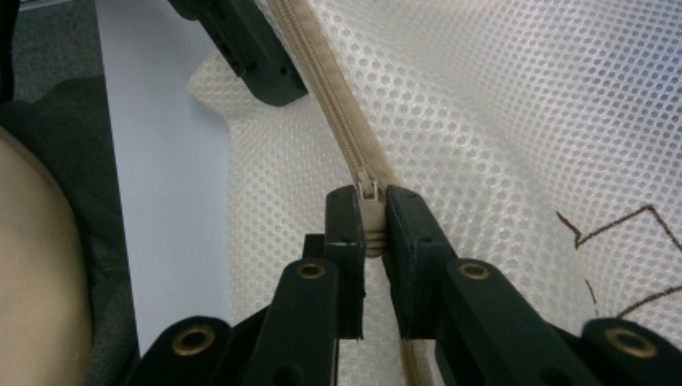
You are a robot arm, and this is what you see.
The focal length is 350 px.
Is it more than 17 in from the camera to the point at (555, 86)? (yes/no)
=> No
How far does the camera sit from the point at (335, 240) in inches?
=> 3.0
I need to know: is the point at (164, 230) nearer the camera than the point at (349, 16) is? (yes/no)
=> No
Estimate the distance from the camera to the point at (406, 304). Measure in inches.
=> 3.1
